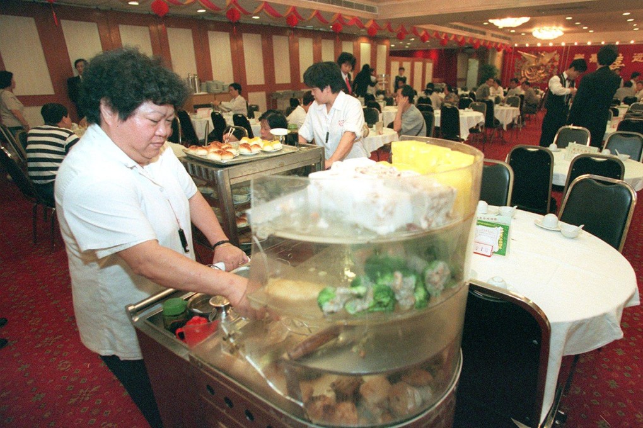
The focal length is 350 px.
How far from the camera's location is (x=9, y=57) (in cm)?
642

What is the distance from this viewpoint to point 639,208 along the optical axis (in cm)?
446

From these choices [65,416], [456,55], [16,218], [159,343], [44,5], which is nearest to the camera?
[159,343]

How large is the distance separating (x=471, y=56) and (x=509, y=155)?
784 inches

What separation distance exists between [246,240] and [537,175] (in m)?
2.44

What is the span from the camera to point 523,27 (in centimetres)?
1394

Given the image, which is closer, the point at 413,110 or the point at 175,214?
the point at 175,214

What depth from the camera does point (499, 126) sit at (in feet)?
28.0

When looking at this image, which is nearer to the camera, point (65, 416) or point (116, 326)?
point (116, 326)

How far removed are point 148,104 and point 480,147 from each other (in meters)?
8.41

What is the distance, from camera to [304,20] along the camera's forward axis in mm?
7840

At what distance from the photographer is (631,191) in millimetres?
1941

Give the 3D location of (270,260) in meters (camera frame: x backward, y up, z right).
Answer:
(-0.88, -0.12, -0.13)

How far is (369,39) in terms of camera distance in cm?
1303

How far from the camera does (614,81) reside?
410cm

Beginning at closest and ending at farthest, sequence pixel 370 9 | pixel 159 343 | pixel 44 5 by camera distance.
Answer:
pixel 159 343, pixel 44 5, pixel 370 9

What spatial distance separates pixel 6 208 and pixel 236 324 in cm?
592

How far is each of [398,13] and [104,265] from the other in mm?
10615

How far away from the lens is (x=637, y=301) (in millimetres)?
1479

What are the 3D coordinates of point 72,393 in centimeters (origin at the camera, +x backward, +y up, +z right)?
(-207, -106, -146)

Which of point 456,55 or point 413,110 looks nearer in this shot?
point 413,110

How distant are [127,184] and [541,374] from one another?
4.96 ft

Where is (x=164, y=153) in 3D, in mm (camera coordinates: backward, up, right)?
(-1410, 243, -626)
